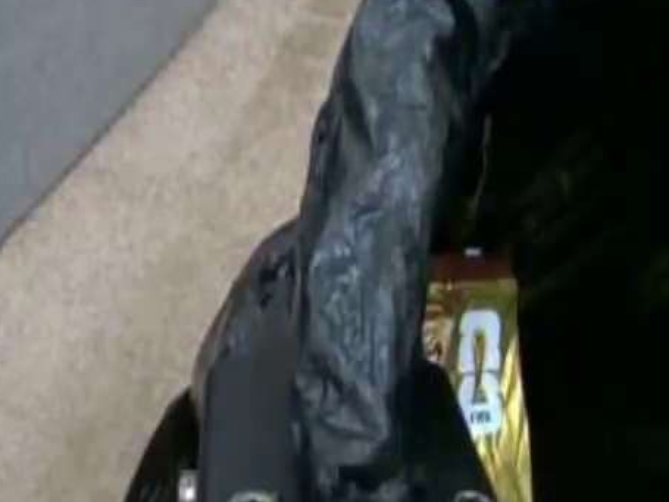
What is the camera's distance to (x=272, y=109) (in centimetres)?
66.3

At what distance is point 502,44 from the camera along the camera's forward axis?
0.139m

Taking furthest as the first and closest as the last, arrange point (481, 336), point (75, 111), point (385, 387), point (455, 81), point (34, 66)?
point (75, 111) > point (34, 66) > point (481, 336) > point (455, 81) > point (385, 387)

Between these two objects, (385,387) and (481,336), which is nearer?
(385,387)

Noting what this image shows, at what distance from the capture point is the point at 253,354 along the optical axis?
123 mm

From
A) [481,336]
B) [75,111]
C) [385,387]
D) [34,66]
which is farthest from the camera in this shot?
[75,111]

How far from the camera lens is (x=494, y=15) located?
136 millimetres

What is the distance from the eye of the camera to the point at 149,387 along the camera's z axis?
1.590 ft

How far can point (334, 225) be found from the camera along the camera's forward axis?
114 millimetres

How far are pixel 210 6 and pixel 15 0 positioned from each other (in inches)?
11.09

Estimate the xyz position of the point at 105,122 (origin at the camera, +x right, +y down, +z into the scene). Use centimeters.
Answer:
(-19.5, -8.1, 60.2)

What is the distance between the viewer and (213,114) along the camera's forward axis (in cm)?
64.8

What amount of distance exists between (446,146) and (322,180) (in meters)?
0.021

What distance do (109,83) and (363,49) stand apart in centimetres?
50.8

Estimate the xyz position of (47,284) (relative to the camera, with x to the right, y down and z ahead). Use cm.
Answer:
(-21.4, 1.8, 51.8)

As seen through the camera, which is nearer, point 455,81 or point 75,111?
point 455,81

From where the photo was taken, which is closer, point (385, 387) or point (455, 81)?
point (385, 387)

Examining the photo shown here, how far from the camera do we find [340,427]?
0.103 meters

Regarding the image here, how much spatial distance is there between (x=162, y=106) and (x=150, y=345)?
20.2 centimetres

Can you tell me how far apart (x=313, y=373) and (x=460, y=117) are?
45 mm

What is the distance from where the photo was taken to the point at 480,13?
0.435 feet

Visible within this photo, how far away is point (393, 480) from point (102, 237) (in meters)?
0.490

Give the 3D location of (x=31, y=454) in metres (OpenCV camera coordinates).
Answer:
(-0.197, 0.099, 0.442)
